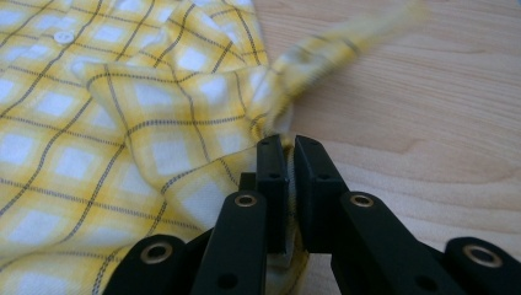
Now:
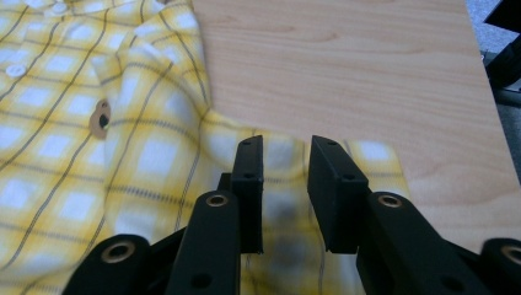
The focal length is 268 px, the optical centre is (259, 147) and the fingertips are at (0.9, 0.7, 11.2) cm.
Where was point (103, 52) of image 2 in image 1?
[153, 25]
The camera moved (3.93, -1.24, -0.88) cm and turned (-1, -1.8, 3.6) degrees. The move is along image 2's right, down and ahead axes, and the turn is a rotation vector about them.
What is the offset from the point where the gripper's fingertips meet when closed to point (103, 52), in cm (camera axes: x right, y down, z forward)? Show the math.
Match in image 1: (153, 25)
Lens distortion: small
With the camera's turn undone = (153, 25) rotated by (1, 1.8, -3.6) degrees = (154, 27)
Shift in x = 154 - 103 = 51 px
Pixels from centre = 154 - 259 = -105 px
Depth = (focal length × move right - pixels from centre × move ahead) / shift = (268 × 3.93 - (-105) × (-0.88)) / 51 = (1053.24 - 92.4) / 51 = 960.84 / 51 = 18.8 cm
Right of the camera ≈ -11.1 cm
Down from the camera ≈ -6.7 cm
Offset = (right, down, depth) - fingertips = (-11.1, -6.7, 18.8) - (0.9, 0.7, 11.2) = (-12.0, -7.4, 7.6) cm
Between the fingers? no
